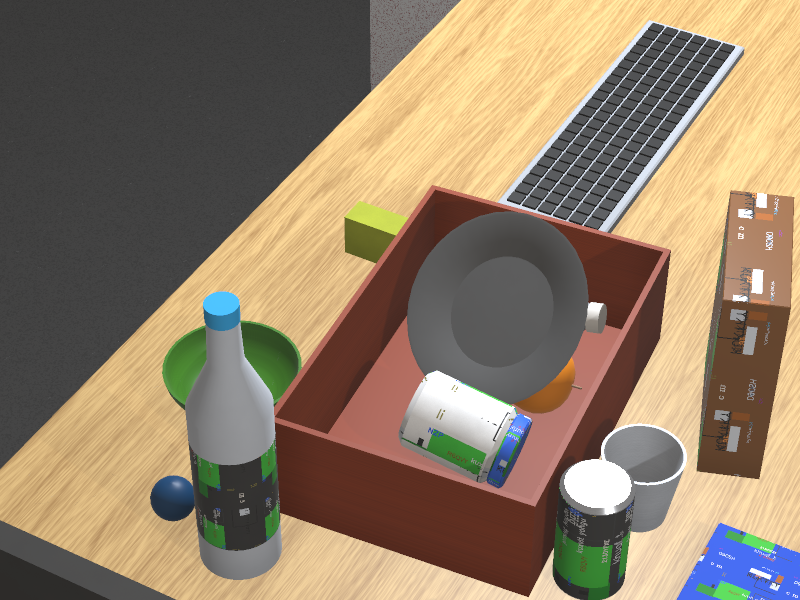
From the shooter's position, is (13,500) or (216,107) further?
(216,107)

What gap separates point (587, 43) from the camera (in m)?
2.371

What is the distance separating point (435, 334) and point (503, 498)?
283mm

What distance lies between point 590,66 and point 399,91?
244 mm

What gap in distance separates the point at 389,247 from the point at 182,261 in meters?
1.628

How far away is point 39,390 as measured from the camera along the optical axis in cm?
319.6

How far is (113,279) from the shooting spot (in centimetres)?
341.7

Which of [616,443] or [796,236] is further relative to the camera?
[796,236]

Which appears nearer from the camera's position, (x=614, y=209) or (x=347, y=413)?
(x=347, y=413)

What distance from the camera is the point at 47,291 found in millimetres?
3391

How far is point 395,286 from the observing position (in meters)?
1.912

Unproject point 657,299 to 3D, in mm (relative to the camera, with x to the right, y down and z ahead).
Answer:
(258, -1, 1878)

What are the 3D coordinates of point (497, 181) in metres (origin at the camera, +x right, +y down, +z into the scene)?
(0.112, -0.136, 2.154)

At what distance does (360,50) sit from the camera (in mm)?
3984

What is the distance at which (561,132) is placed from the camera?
2203 millimetres

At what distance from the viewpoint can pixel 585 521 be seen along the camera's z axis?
63.61 inches

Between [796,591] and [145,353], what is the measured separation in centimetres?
70.2
